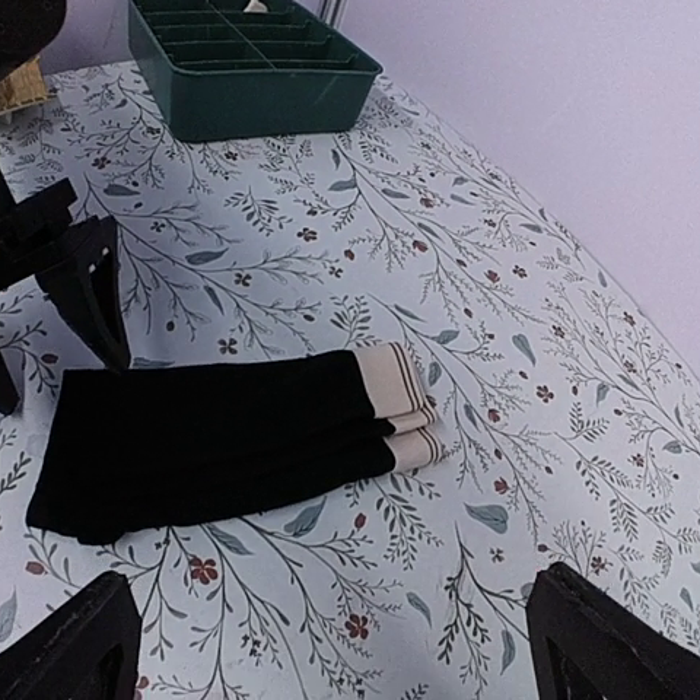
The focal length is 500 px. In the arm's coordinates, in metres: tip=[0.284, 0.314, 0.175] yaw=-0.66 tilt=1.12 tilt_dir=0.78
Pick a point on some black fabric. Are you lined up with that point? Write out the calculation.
Black fabric: pixel (187, 445)
Going straight down, the gripper lands at: (252, 644)
Error right in the image ≈ -0.043 m
Error up in the image ≈ 0.107 m
Image right, in the arm's axes = (cos(yaw), sin(yaw)) = (cos(-0.66), sin(-0.66)) = (0.790, -0.613)
Image up, in the arm's axes = (-sin(yaw), cos(yaw)) = (0.613, 0.790)
Move = error right × image right + error up × image up = -0.043 × (0.790, -0.613) + 0.107 × (0.613, 0.790) = (0.032, 0.111) m
New position = tip + move = (0.284, 0.314) + (0.032, 0.111) = (0.316, 0.425) m
Length of the move = √(0.032² + 0.111²) = 0.116 m
Lined up (within 0.02 m)? 0.116 ≥ 0.02, so no
